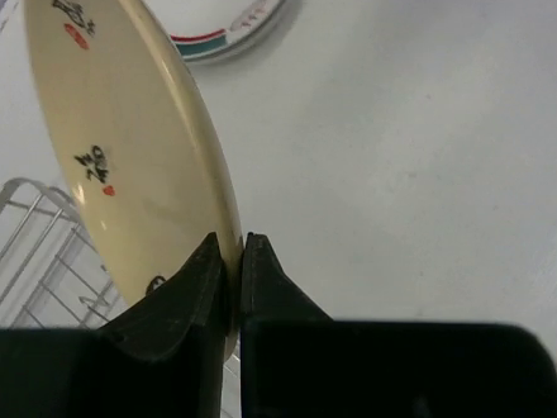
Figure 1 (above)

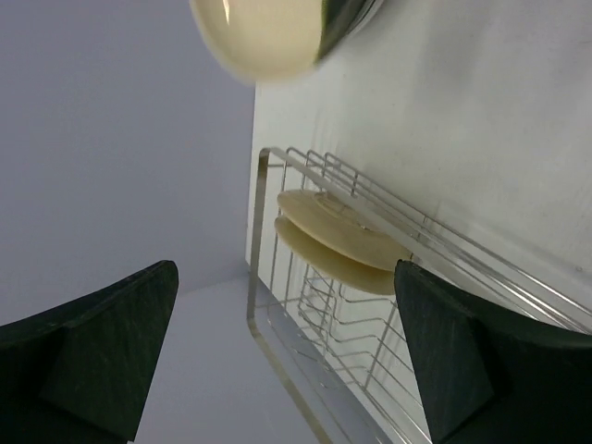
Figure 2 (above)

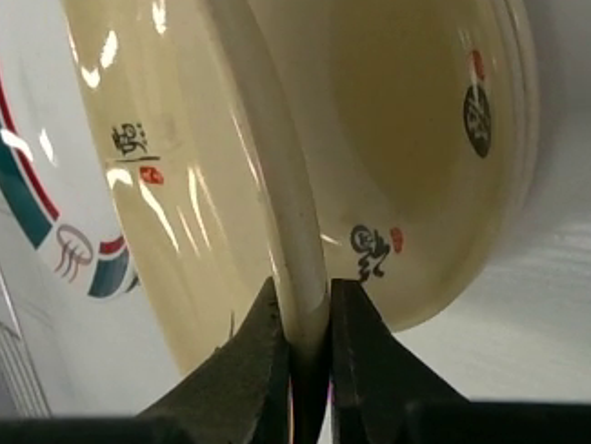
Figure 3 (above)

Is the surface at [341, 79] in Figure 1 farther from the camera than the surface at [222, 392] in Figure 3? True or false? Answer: true
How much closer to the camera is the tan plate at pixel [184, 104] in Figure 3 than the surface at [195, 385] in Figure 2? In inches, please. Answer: 14.6 inches
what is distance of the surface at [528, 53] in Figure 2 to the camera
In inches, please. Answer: 10.7 inches
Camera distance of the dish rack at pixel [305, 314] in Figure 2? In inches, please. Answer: 24.3 inches
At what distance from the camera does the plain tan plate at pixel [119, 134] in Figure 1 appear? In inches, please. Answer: 7.5 inches
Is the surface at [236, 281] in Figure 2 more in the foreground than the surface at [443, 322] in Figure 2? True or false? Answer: false
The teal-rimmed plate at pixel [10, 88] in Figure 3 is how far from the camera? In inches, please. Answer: 16.4 inches
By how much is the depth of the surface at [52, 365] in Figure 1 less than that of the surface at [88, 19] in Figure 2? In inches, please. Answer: 17.2 inches
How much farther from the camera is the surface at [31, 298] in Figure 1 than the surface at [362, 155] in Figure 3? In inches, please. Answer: 10.2 inches
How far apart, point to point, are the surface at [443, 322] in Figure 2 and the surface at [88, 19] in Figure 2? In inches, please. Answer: 22.5 inches
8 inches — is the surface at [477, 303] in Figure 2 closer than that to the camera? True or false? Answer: true
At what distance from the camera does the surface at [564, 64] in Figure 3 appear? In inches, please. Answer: 6.7 inches
